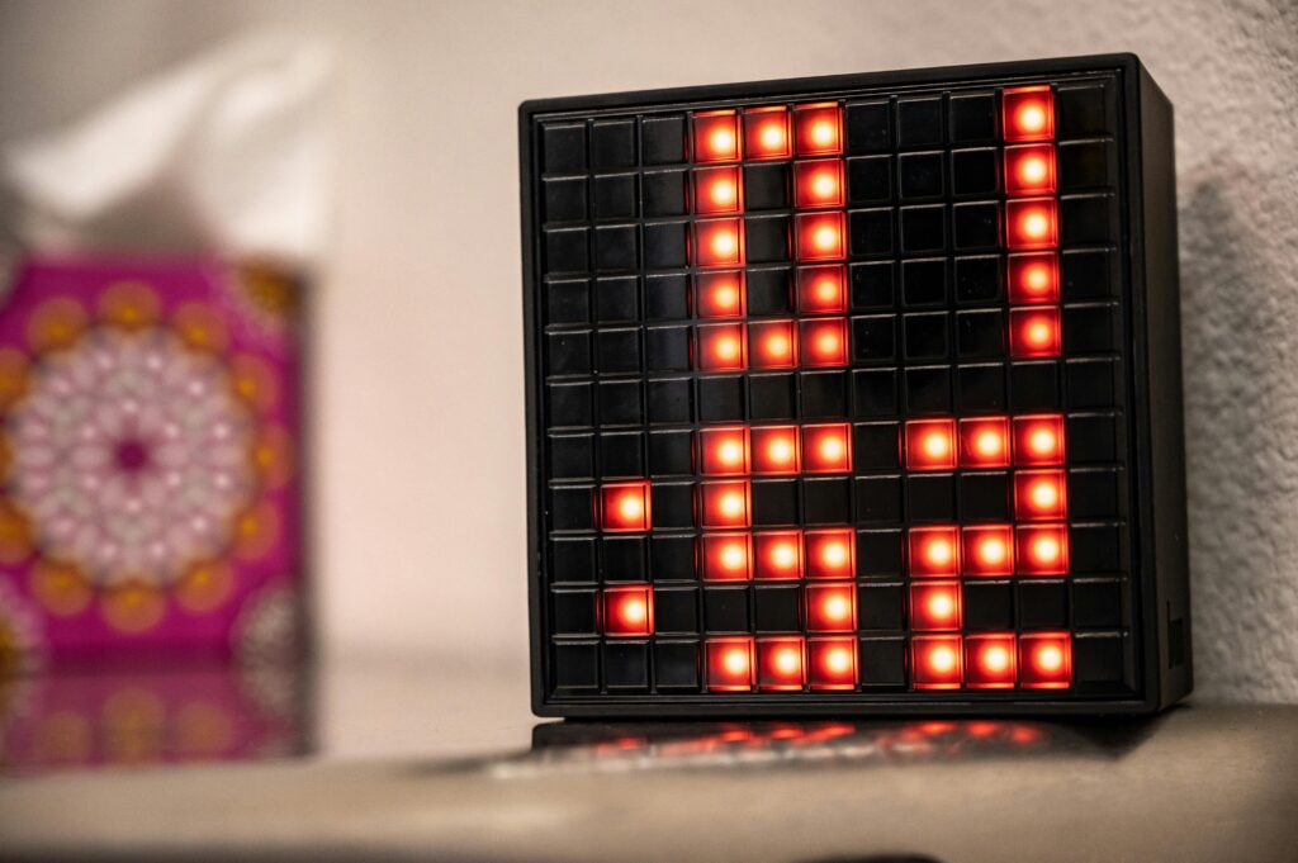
The point at (x=960, y=13) and the black square clock housing: which one is nearer to the camera? Answer: the black square clock housing
How far does the black plastic frame lie from the point of view of this shot? Answer: 308mm
I want the one farther from the camera, the red led number display or the point at (x=342, y=191). Answer: the point at (x=342, y=191)
Give me the depth of the point at (x=880, y=703). Answer: 313mm
Using depth, how far is the black plastic frame near (x=1142, y=401) from the black square clock housing near (x=857, y=397)? Answer: 44mm
What is the distance between the point at (x=342, y=191) and the red led number display near (x=833, y=444), measured point to point? Answer: 194mm
